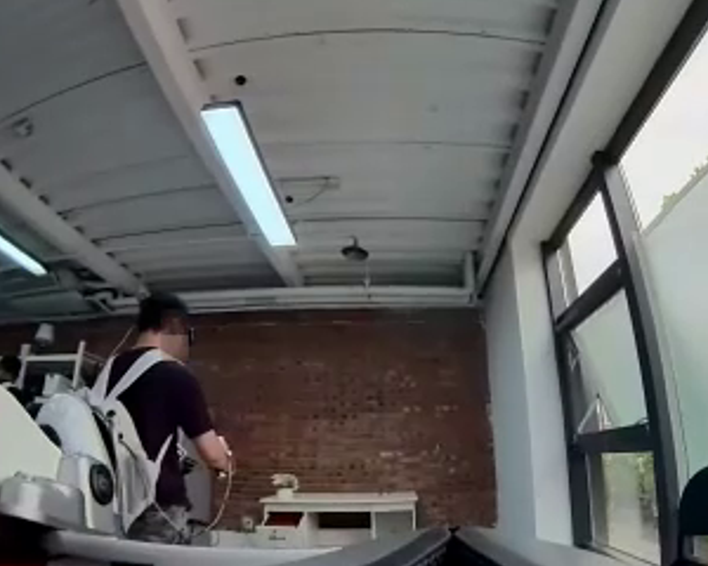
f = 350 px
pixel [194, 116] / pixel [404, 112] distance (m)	1.07
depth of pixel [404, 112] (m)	1.92
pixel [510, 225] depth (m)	2.39
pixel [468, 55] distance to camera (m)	1.57
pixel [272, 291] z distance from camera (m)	3.23
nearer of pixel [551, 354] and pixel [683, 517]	pixel [683, 517]
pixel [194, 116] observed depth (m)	1.80
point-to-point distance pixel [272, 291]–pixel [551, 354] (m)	2.33
